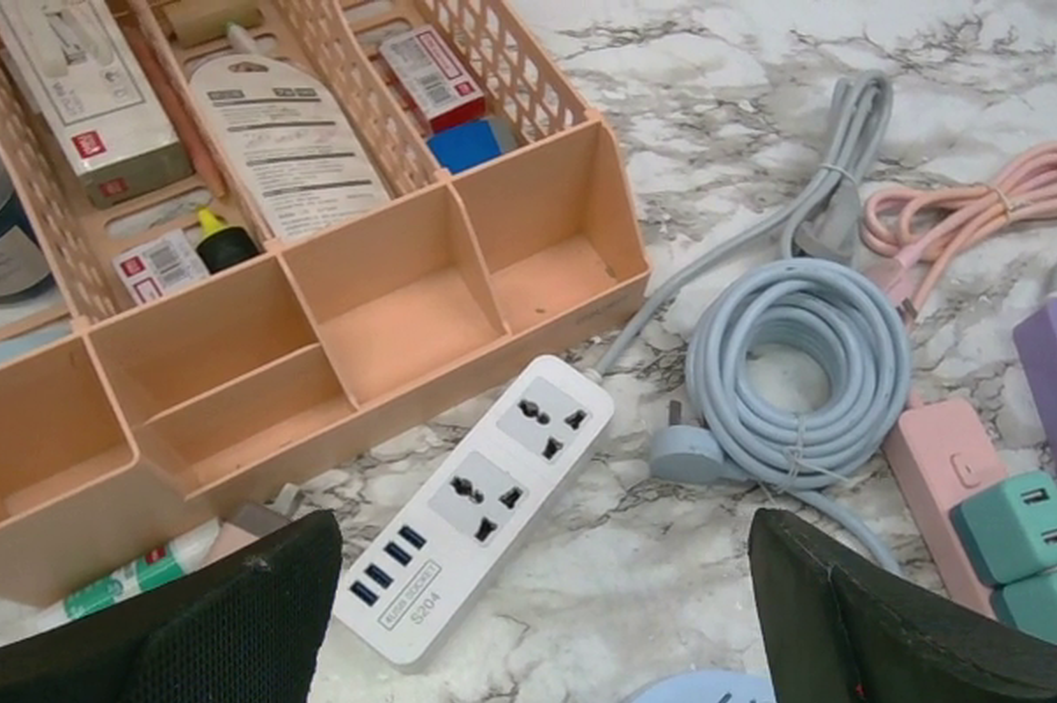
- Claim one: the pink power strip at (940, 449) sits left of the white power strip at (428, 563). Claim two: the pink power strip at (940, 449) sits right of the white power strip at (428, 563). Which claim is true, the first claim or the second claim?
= the second claim
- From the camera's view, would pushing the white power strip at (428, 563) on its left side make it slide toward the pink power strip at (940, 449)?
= yes
